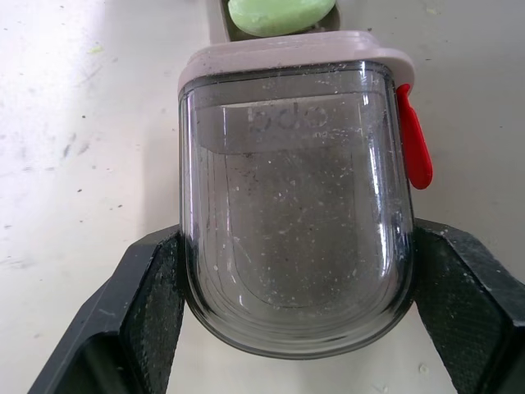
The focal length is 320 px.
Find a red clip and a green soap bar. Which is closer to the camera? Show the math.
Red clip: pixel (418, 162), depth: about 9.2 cm
Green soap bar: pixel (263, 18), depth: about 13.8 cm
Depths: 9.2 < 13.8
Closer to the camera: red clip
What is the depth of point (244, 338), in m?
0.084
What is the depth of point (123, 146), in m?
0.152
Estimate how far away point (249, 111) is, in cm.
9.1
